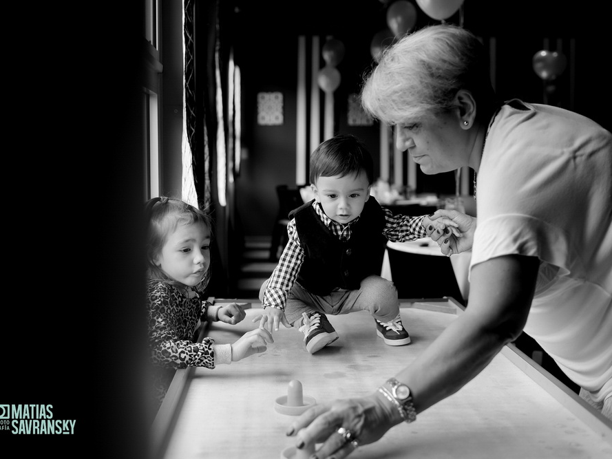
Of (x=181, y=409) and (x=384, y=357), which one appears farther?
(x=384, y=357)

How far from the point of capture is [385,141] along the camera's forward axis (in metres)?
11.3

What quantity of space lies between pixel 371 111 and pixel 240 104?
31.3 ft

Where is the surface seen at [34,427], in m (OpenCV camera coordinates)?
(-0.33, 0.24, 0.73)

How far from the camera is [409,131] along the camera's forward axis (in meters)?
1.29

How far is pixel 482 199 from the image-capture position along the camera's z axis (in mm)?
1121

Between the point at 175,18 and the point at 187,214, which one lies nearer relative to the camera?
the point at 187,214

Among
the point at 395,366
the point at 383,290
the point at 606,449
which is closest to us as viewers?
the point at 606,449

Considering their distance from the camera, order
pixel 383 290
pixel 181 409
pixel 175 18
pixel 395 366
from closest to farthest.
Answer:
pixel 181 409
pixel 395 366
pixel 383 290
pixel 175 18

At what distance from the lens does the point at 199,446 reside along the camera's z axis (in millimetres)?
1071

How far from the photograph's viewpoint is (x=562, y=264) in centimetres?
108

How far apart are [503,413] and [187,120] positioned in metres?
2.28

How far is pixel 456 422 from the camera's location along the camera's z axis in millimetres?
1180

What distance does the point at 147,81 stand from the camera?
2.31 meters

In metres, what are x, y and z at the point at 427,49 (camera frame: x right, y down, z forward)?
(0.24, -0.36, 1.20)

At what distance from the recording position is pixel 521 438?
3.62 ft

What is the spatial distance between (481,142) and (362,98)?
0.93 ft

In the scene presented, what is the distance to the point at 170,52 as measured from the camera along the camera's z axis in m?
2.69

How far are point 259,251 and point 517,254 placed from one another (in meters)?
8.65

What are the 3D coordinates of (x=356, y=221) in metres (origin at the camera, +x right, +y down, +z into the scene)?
(0.17, -0.03, 2.03)

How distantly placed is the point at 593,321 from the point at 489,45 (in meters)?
10.7

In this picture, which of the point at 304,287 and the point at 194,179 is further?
the point at 194,179

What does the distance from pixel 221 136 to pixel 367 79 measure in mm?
5020
